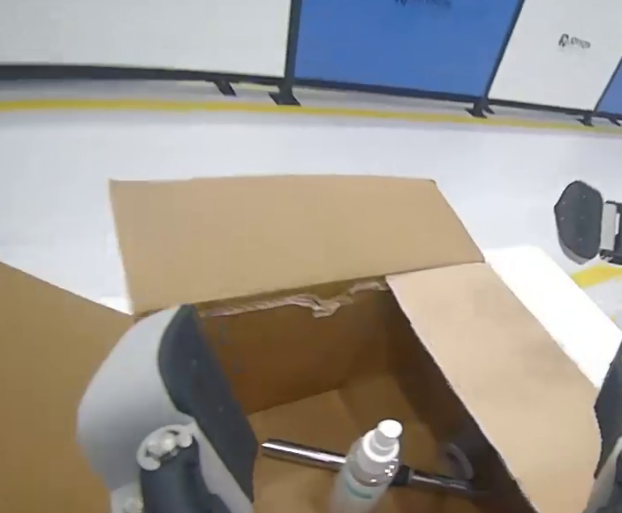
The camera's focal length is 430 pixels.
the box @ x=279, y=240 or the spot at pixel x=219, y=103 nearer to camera box @ x=279, y=240
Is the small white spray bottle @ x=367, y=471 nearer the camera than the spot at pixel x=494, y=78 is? Yes.
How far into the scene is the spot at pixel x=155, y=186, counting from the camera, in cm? 37.3
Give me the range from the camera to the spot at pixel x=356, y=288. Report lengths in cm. 35.5
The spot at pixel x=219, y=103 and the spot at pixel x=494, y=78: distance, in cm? 176.4
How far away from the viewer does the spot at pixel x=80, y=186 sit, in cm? 170.0
